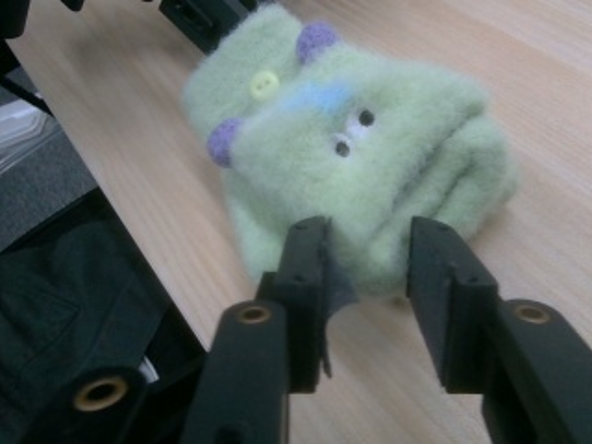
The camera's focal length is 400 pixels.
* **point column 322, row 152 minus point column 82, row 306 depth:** -18.5 centimetres
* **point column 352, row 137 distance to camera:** 9.3 centimetres
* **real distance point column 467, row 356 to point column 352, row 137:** 5.3 centimetres
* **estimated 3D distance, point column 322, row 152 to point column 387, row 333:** 7.2 centimetres
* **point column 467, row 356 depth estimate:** 6.8 centimetres
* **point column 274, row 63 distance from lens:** 11.2 centimetres
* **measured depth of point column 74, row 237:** 32.8 centimetres
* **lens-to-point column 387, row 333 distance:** 13.4 centimetres
